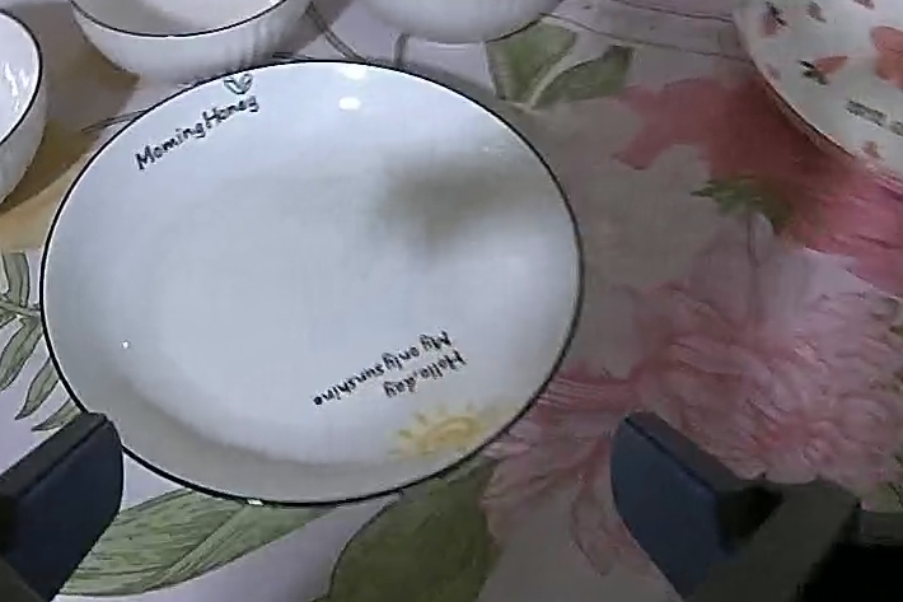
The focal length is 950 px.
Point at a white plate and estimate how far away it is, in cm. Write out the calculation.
Pixel: (314, 279)
Edge pixels: (52, 352), (571, 215)
Apparent size = √((571 − 52)² + (352 − 215)²) = 537 px
True size ≈ 20.1 cm
Distance = focal length × true size / apparent size = 950 × 20.1 / 537 = 35.6 cm
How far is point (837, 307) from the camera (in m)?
0.366
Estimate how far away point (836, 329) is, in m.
0.360
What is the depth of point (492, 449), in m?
0.332
